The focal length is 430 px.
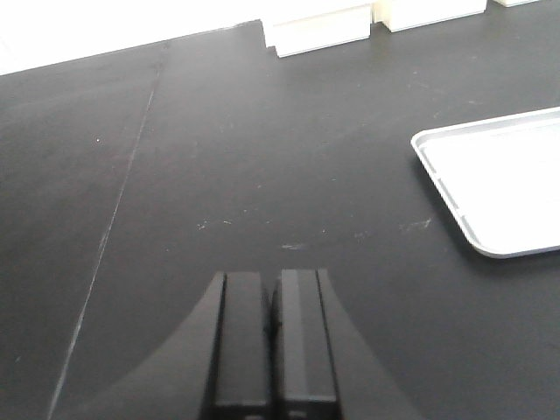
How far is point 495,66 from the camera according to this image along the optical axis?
0.463 meters

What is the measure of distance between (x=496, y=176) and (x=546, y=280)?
0.317ft

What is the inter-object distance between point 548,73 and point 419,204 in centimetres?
23.6

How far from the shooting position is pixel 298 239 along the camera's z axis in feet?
1.030

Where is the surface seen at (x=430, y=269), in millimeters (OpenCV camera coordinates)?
(100, 49, 271)

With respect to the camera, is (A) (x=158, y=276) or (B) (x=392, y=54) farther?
(B) (x=392, y=54)

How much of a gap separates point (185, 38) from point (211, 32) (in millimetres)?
47

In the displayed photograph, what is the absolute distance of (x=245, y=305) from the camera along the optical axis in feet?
0.321

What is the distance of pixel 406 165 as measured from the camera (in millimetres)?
357

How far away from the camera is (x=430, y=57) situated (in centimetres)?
51.1

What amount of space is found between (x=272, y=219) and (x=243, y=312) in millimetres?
242

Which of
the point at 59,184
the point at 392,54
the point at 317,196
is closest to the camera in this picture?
the point at 317,196

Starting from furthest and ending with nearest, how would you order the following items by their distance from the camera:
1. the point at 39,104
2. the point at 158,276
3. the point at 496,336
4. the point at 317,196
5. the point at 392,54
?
the point at 39,104 → the point at 392,54 → the point at 317,196 → the point at 158,276 → the point at 496,336

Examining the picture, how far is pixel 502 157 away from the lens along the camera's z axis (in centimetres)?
33.7

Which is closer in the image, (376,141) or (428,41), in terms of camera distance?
(376,141)

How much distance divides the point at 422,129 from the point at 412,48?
19.5 cm

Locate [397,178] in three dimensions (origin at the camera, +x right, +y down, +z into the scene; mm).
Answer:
(102, -10, 347)

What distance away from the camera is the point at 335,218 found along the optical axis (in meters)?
0.324

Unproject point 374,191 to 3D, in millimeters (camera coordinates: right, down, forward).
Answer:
(81, 0, 340)

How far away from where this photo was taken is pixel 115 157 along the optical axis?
1.528 feet

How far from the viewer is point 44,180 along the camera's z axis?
1.491 ft

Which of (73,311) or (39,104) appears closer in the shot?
(73,311)

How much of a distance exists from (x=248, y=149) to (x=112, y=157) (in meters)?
0.154
